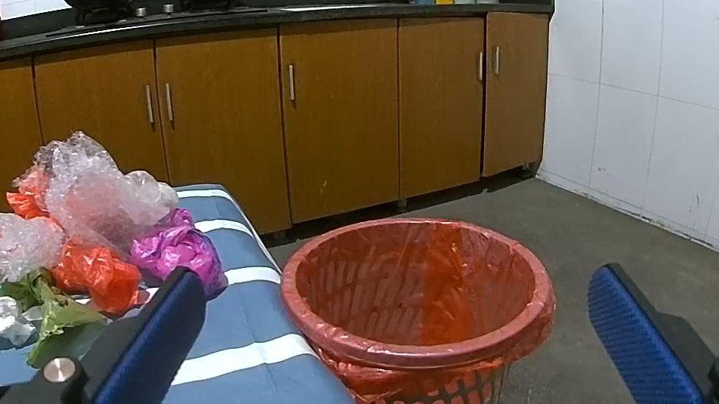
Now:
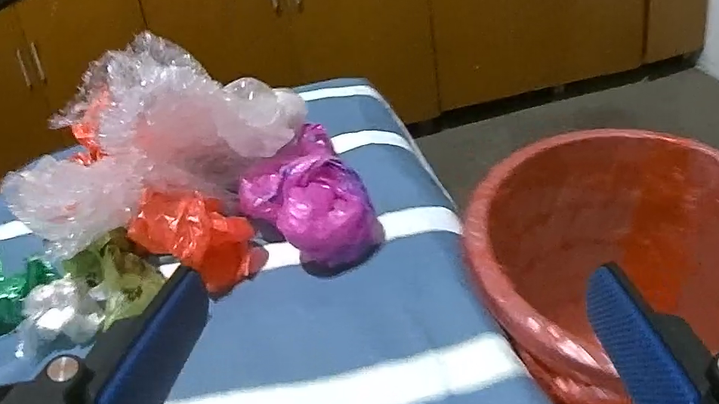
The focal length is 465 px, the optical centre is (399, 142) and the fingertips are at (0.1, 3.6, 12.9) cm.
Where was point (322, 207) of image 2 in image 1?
[186, 259]
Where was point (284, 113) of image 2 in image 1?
[163, 198]
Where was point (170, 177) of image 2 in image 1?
[85, 234]
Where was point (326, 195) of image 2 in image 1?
[189, 253]
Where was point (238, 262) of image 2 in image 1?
[130, 295]
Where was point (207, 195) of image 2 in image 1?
[110, 248]
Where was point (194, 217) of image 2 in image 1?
[103, 259]
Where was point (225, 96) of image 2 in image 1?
[127, 181]
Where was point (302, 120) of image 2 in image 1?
[174, 205]
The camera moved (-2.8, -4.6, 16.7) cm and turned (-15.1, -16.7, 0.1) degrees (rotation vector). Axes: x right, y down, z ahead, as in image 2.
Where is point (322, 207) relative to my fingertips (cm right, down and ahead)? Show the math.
In image 1: (186, 259)
Lens distortion: too large to triangulate
Estimated depth ≈ 29.7 cm
Right of the camera = (x - centre x) * depth / focal length = (322 - 399) * 29.7 / 465 = -4.9 cm
Down from the camera = (y - centre y) * depth / focal length = (207 - 142) * 29.7 / 465 = 4.2 cm
Offset = (right, down, depth) - fingertips = (-4.9, 4.2, 29.7) - (0.1, 3.6, 12.9) = (-5.0, 0.6, 16.8) cm
Between the fingers? no
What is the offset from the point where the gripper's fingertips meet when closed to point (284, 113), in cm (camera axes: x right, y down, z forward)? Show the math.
In image 1: (163, 198)
Lens distortion: too large to triangulate
Estimated depth ≈ 32.7 cm
Right of the camera = (x - centre x) * depth / focal length = (284 - 399) * 32.7 / 465 = -8.1 cm
Down from the camera = (y - centre y) * depth / focal length = (113 - 142) * 32.7 / 465 = -2.0 cm
Offset = (right, down, depth) - fingertips = (-8.1, -2.0, 32.7) - (0.1, 3.6, 12.9) = (-8.2, -5.6, 19.8) cm
Between the fingers? no
